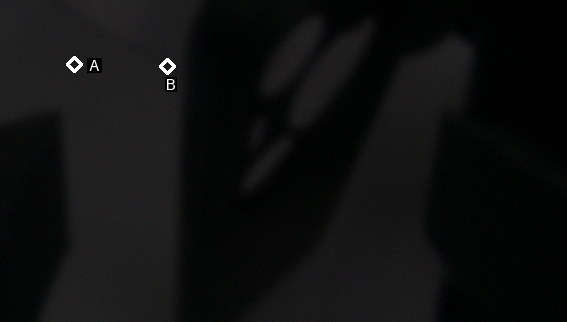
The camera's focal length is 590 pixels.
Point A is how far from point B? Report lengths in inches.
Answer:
2.2
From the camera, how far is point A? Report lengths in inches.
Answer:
11.9
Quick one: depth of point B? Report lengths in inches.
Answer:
13.2
